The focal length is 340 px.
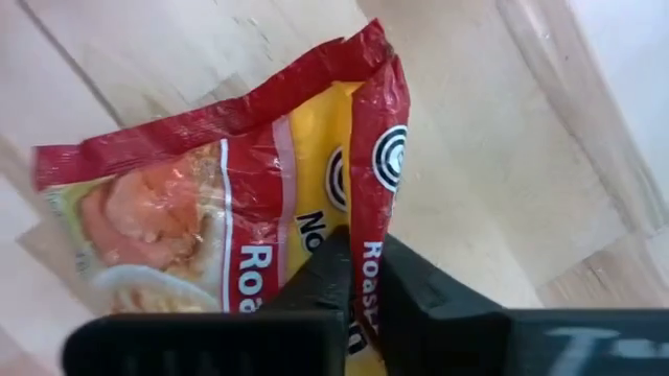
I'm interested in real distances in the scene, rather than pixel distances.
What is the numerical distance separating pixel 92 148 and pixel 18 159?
3.5cm

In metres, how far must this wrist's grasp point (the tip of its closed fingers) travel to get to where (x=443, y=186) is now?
0.04

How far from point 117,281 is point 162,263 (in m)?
0.02

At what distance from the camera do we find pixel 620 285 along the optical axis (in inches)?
5.01

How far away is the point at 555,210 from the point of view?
121mm

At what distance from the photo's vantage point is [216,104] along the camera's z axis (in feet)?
0.34

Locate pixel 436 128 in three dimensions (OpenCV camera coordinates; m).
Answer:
(0.035, -0.020, 0.115)

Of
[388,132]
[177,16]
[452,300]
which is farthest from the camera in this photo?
[177,16]

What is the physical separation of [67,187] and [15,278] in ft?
0.16

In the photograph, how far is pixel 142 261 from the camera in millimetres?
106

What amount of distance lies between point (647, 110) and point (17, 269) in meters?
0.23

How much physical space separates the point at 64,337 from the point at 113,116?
0.09 m

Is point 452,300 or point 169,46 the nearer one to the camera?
point 452,300

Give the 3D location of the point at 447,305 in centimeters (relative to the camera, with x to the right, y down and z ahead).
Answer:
(2.1, 2.1, 6.1)

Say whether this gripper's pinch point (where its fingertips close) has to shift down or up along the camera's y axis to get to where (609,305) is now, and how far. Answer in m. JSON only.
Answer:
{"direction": "down", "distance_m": 0.026}

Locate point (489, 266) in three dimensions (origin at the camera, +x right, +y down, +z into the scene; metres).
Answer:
(0.058, 0.029, 0.125)

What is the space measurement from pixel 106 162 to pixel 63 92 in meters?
0.03

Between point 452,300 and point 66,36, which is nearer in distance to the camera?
point 452,300

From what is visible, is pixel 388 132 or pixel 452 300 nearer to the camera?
pixel 452 300

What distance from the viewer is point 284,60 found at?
0.11 m

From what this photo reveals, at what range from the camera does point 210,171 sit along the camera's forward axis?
0.10 meters

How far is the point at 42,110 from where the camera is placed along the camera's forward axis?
112mm

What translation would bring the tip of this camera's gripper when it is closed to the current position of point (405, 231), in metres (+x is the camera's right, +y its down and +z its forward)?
(0.015, -0.003, 0.012)

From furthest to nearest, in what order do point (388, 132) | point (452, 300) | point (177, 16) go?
point (177, 16)
point (388, 132)
point (452, 300)

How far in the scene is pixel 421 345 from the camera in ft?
0.20

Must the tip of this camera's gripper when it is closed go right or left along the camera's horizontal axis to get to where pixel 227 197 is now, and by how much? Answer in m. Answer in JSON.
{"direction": "left", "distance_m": 0.043}

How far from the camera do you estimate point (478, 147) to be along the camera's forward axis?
0.12 metres
